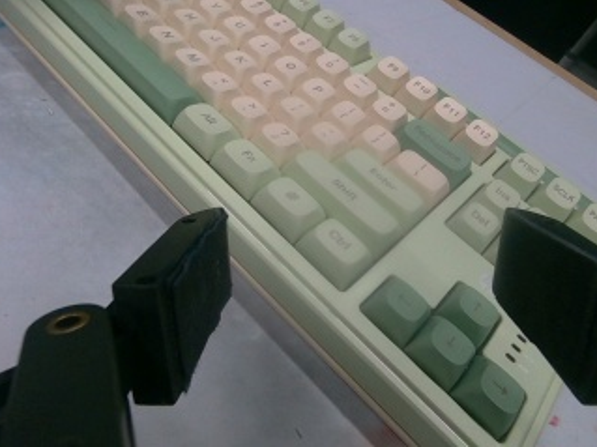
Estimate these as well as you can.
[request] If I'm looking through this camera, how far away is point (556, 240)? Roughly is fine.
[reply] 8 cm
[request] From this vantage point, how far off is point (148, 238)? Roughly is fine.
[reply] 15 cm
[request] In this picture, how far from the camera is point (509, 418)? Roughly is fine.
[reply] 11 cm
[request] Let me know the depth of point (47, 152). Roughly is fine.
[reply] 17 cm
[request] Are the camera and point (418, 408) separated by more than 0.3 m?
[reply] No
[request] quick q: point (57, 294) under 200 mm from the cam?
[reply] Yes
